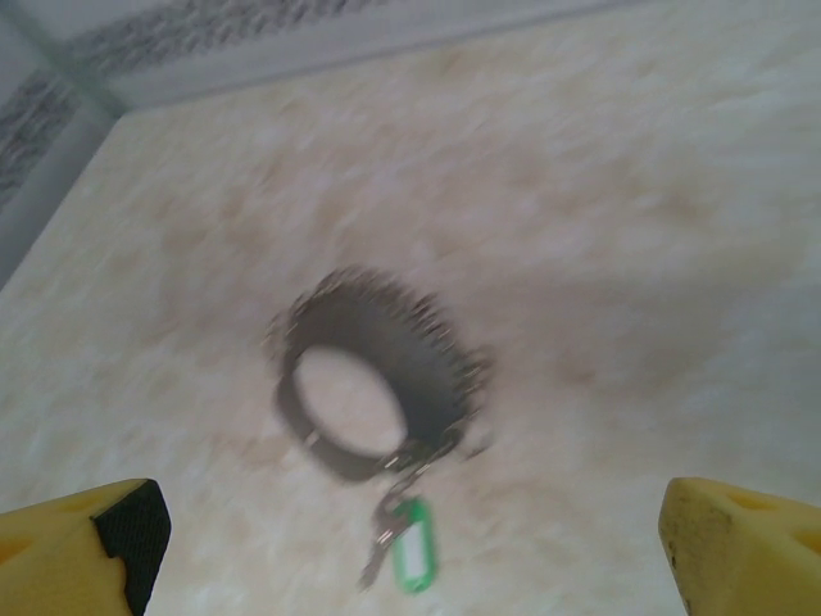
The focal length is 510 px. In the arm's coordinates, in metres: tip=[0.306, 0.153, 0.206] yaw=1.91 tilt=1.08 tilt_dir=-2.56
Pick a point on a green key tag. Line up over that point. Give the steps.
Green key tag: at (414, 551)
Spot straight below the gripper: (574, 584)
Error right in the picture ≈ -0.084 m
Error up in the picture ≈ 0.020 m
Picture right, in the arm's axes = (cos(yaw), sin(yaw)) = (cos(1.91), sin(1.91)) = (-0.333, 0.943)
Picture up, in the arm's axes = (-sin(yaw), cos(yaw)) = (-0.943, -0.333)
Move = error right × picture right + error up × picture up = -0.084 × (-0.333, 0.943) + 0.020 × (-0.943, -0.333) = (0.009, -0.086) m
Target = tip + move = (0.306, 0.153) + (0.009, -0.086) = (0.315, 0.067) m
Length of the move = √(0.009² + (-0.086)²) = 0.086 m
Lined up to begin with (within 0.02 m)? 0.086 ≥ 0.02, so no
